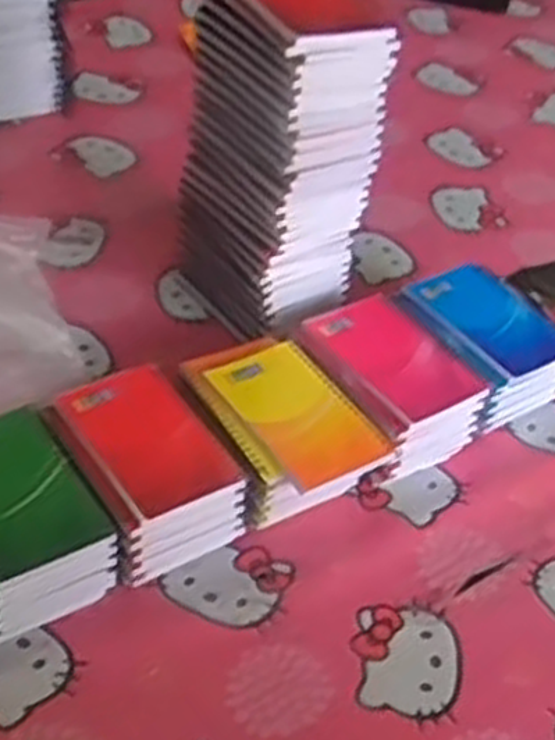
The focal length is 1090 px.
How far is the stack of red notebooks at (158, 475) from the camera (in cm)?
75.5
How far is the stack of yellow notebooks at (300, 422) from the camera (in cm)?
79.6
